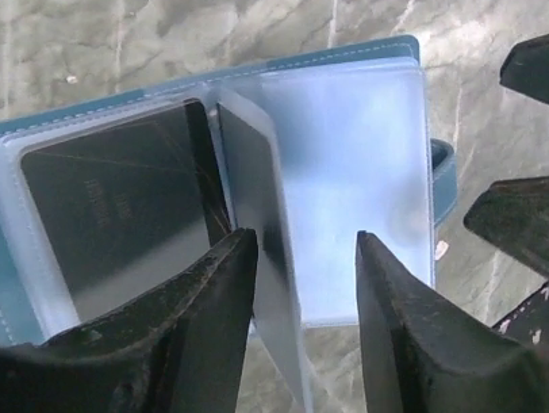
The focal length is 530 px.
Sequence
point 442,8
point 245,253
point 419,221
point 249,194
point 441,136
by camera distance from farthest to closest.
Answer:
point 441,136, point 442,8, point 419,221, point 249,194, point 245,253

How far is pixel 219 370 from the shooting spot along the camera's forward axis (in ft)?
0.357

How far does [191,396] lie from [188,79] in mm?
108

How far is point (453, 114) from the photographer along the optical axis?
237 millimetres

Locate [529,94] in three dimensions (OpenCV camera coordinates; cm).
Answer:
(8.2, -3.6, 16.2)

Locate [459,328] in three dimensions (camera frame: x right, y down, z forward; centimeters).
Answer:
(2.8, 1.9, 8.0)

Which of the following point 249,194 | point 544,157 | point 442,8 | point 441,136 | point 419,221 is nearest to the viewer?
point 249,194

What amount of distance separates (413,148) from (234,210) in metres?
0.064

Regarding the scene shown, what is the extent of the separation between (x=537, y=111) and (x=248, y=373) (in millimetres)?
198

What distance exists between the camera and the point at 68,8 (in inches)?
5.88

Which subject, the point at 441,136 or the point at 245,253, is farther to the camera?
the point at 441,136

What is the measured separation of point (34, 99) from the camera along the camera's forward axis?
0.500 feet

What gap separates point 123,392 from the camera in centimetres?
6.4

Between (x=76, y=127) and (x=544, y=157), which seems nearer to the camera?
(x=76, y=127)

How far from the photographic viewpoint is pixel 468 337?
74mm

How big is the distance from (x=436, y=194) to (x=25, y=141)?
0.434ft

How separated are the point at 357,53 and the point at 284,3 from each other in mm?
31

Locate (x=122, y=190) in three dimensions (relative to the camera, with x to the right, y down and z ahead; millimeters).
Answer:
(-44, -5, 159)

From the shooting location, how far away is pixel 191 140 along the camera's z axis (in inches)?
6.52

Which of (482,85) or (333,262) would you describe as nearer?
(333,262)

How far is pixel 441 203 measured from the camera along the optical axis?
0.193 metres

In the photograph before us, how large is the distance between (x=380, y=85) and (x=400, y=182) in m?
0.034

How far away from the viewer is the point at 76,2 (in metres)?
0.150
